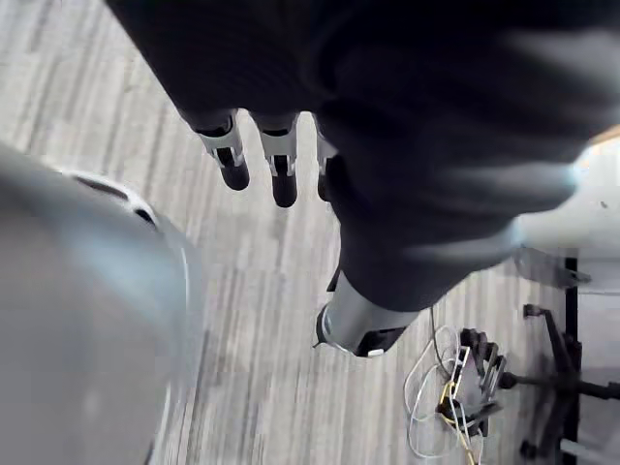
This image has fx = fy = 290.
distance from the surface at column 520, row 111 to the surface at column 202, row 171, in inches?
24.3
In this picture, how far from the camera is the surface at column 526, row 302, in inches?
49.8
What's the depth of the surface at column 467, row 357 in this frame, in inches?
39.2
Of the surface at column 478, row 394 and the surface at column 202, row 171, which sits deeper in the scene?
surface at column 478, row 394
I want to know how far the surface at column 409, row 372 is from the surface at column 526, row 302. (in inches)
29.2
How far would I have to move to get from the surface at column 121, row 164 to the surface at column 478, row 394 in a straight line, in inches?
46.7
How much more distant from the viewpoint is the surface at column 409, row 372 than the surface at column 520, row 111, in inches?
33.1
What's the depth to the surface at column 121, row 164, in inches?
20.2
